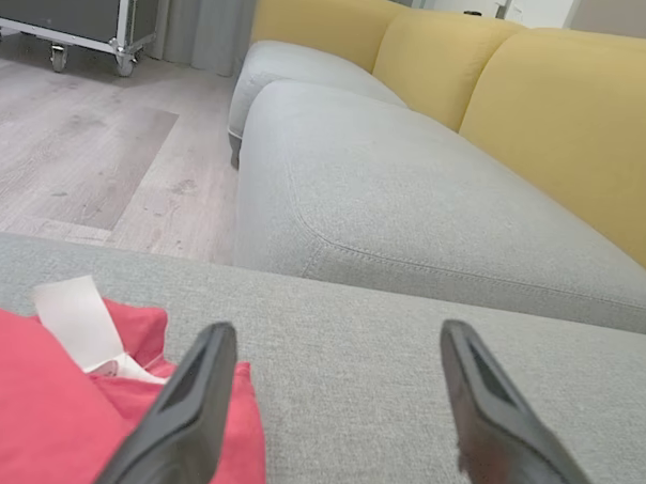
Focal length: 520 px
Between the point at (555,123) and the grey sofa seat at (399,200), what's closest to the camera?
The grey sofa seat at (399,200).
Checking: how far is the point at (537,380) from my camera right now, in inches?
Around 12.2 inches.
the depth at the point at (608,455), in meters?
Around 0.258 meters.
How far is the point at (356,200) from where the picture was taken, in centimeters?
Around 63.3 centimeters.
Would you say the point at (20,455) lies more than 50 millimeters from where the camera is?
Yes.
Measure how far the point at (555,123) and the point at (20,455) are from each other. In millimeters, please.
Around 1226 millimeters.
